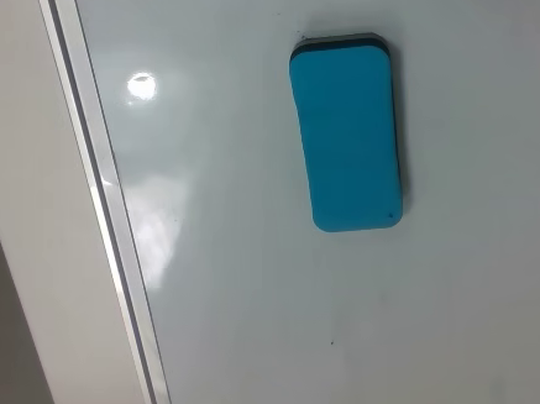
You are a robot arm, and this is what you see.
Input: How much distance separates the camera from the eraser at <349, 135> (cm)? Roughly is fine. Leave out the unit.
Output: 43
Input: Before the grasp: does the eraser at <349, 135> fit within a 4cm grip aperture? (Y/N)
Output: N
